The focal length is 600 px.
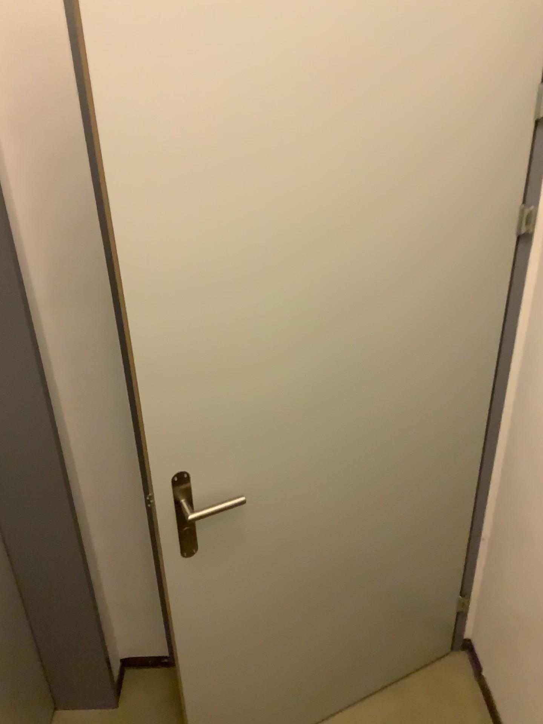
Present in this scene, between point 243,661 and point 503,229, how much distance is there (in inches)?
49.8

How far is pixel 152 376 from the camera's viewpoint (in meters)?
1.11

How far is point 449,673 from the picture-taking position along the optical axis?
1985 millimetres

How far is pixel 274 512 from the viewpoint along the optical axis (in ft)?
4.58

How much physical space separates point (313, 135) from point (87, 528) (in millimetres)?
1246

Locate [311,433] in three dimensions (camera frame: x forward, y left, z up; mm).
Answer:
(1345, -92, -177)

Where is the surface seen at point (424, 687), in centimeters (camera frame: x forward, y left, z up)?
(194, -50, -108)

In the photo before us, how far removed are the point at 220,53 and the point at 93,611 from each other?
150 cm

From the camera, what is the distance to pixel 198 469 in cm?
126

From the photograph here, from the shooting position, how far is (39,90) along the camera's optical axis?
1221 millimetres

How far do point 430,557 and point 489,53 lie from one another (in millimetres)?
1334

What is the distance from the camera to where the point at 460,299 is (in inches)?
55.2

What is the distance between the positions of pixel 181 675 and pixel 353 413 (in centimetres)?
78

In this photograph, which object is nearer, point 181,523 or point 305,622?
point 181,523

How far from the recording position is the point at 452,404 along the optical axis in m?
1.54

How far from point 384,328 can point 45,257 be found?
30.7 inches

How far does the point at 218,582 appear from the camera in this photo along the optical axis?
1.41 meters

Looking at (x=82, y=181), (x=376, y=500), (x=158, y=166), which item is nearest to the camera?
(x=158, y=166)

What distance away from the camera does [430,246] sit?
1.29 meters

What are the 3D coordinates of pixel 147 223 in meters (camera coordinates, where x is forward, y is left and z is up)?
(0.99, 0.20, 0.22)

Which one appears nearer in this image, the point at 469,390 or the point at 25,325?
the point at 25,325

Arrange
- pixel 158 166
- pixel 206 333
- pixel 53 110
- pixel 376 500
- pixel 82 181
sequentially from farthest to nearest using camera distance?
pixel 376 500, pixel 82 181, pixel 53 110, pixel 206 333, pixel 158 166

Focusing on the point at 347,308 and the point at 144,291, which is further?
the point at 347,308
